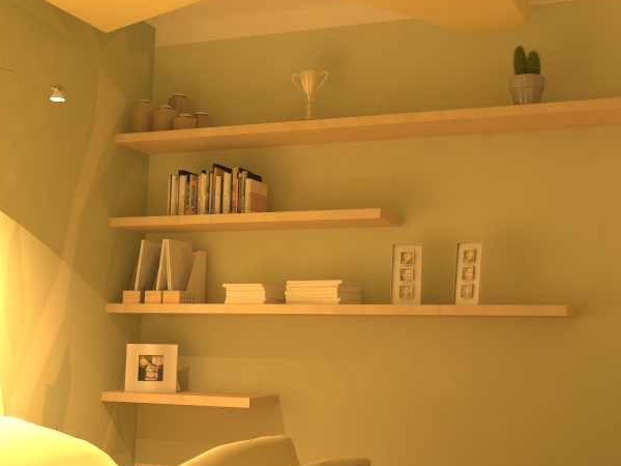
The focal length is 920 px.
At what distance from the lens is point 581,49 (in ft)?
12.7

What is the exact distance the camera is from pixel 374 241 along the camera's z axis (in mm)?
4138

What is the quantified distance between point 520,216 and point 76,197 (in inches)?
76.6

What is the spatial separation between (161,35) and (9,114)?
1216mm

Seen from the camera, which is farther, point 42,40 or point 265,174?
point 265,174

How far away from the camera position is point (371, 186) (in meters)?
4.17

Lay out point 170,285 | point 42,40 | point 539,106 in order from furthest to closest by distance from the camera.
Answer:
point 170,285 > point 42,40 > point 539,106

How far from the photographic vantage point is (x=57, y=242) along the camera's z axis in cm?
397

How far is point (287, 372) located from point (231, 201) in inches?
32.4

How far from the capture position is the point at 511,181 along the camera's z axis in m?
3.93

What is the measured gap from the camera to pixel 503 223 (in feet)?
12.9

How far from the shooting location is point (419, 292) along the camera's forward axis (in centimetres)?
386

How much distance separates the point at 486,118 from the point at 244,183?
114 cm

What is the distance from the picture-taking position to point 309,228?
424 centimetres

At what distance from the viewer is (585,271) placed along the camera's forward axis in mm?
3767

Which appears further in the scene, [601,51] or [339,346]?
[339,346]

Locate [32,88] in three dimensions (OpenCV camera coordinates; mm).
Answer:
(-1154, -601, 3840)

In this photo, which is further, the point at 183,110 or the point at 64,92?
the point at 183,110

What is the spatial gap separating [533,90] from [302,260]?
51.5 inches

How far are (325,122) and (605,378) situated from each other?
1577 mm

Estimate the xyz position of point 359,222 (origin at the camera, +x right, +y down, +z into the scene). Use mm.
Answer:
(214, -48, 3974)

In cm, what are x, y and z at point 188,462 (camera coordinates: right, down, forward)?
(-34, 63, 258)

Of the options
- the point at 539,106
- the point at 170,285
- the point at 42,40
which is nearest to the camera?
the point at 539,106
